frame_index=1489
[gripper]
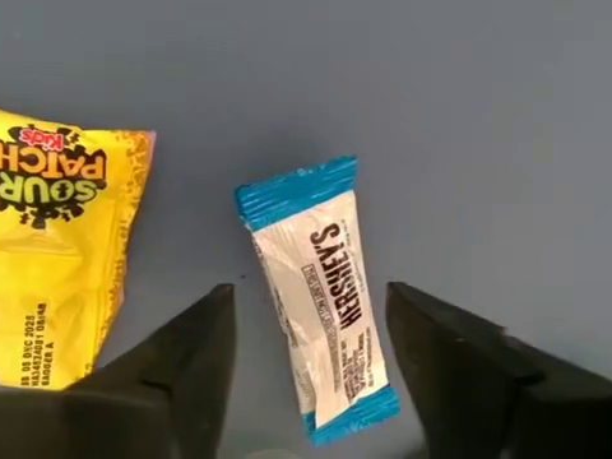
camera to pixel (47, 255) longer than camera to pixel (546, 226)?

no

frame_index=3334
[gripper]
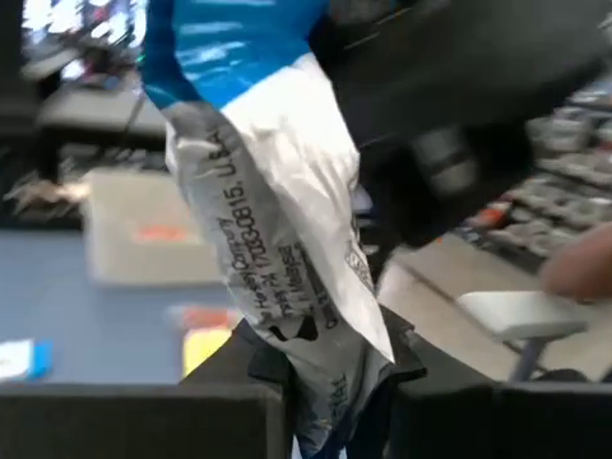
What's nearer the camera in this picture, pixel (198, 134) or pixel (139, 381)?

pixel (198, 134)

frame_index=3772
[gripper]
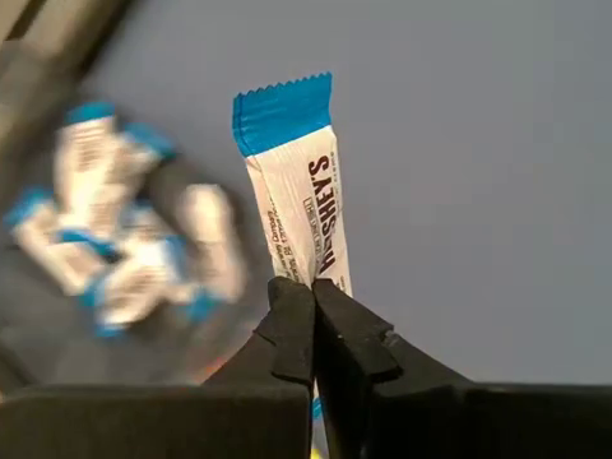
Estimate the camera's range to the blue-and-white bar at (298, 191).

approximately 9.4 cm

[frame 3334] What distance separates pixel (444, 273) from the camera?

approximately 271.3 cm

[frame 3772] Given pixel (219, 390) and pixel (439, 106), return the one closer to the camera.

pixel (219, 390)

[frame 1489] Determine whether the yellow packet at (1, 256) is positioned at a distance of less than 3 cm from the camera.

no

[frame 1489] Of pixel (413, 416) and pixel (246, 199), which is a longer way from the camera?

pixel (413, 416)

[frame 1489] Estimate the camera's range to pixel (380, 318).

approximately 14.3 cm

